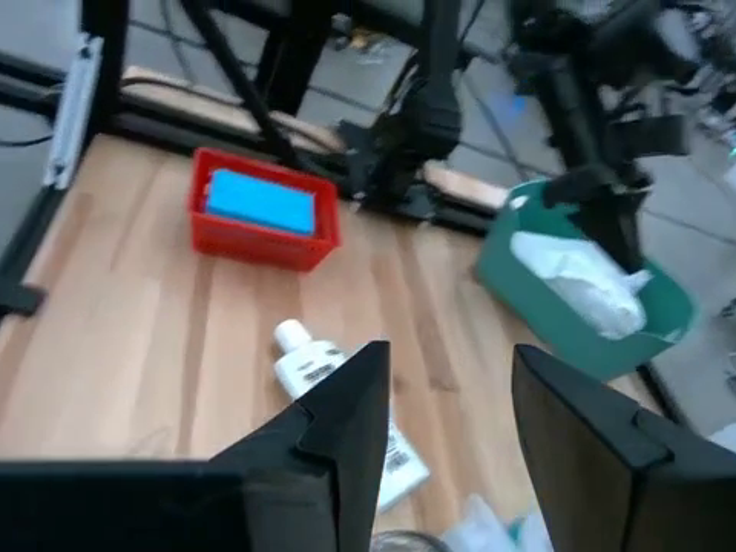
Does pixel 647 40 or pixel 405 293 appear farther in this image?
pixel 405 293

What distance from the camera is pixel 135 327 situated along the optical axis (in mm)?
429

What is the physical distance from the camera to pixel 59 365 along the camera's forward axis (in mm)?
382

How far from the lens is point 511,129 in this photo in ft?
13.14

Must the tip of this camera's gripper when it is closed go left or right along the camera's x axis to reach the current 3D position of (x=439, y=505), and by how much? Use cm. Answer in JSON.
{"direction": "right", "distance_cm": 4.3}

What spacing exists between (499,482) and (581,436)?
43.9 cm

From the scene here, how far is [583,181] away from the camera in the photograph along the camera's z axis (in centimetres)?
38.4

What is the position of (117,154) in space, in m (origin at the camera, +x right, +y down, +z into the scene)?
(-0.276, -0.135, 0.571)

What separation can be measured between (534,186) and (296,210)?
361mm

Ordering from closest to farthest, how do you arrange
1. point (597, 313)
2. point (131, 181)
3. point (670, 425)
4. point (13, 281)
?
point (670, 425) → point (13, 281) → point (131, 181) → point (597, 313)

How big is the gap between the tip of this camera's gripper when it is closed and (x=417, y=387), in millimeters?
410

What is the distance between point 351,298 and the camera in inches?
22.06

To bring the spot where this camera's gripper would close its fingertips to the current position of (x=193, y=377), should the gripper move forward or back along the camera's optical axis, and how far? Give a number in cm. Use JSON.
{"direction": "forward", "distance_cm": 30.9}

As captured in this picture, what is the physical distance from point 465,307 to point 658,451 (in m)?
0.58

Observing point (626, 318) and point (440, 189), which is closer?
point (626, 318)

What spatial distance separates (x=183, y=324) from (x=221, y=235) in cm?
9.6

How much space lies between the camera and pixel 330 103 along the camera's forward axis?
9.230 ft

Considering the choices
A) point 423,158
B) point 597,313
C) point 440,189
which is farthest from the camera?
point 440,189

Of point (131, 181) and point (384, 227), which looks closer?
point (131, 181)

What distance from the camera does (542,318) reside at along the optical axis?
0.62m

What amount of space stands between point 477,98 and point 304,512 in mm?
4518

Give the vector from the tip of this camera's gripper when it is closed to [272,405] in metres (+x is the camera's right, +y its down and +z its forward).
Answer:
(-0.099, 0.090, 0.319)

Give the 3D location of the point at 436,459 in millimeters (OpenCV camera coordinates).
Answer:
(63, 168, 453)

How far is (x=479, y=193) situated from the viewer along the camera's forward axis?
0.86m

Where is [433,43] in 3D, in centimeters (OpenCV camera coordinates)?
(8.1, -28.5, 60.7)

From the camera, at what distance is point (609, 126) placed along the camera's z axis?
43.4cm

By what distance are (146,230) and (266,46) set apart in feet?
2.31
